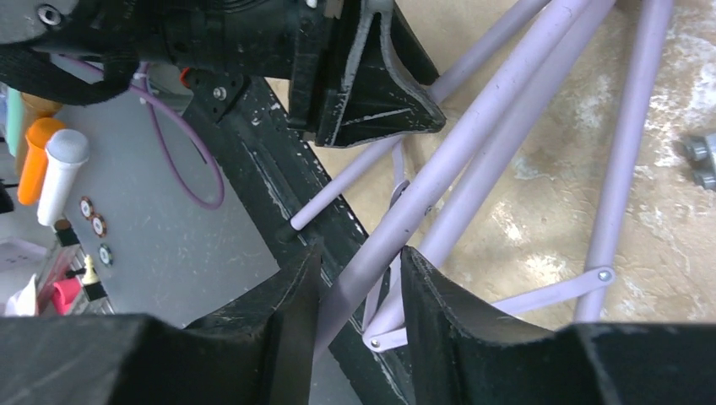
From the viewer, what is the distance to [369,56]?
0.564 feet

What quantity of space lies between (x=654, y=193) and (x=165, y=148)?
0.486 meters

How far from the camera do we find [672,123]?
0.689ft

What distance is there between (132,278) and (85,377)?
0.634m

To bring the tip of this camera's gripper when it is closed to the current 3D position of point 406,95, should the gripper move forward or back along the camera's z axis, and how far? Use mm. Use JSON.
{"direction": "forward", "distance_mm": 56}

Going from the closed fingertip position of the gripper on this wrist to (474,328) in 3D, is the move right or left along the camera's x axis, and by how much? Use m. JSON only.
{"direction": "right", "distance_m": 0.022}

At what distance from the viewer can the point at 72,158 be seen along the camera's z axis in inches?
20.88

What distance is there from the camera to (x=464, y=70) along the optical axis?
238 mm

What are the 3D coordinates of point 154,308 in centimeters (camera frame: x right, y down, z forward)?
(-31.2, 15.0, 54.0)

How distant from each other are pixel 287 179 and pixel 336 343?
0.564 ft

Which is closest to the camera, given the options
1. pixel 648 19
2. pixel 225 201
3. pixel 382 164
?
pixel 648 19

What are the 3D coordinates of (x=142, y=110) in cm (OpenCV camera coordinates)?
(-28.4, -12.4, 46.4)

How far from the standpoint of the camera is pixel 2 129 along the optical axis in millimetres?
682

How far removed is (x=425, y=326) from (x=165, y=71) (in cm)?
45.8

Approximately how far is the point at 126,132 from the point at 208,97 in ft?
0.613

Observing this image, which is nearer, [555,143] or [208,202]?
[555,143]

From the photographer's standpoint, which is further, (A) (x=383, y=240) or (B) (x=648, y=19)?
(B) (x=648, y=19)

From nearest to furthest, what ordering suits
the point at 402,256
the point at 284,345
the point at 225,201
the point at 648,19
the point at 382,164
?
the point at 284,345 < the point at 402,256 < the point at 648,19 < the point at 382,164 < the point at 225,201

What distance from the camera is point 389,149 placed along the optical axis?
0.985 ft

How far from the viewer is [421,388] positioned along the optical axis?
0.097 meters

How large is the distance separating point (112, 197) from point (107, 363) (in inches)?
24.62

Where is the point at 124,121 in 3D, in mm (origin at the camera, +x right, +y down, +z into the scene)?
(-325, -116, 490)

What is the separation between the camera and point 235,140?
0.389 metres

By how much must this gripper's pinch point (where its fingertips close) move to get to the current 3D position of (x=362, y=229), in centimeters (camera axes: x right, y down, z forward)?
(0.0, -0.6, 18.6)

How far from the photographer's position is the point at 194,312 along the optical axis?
1.601 feet

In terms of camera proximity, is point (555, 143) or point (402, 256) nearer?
point (402, 256)

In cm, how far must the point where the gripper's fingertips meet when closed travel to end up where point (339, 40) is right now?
10.2
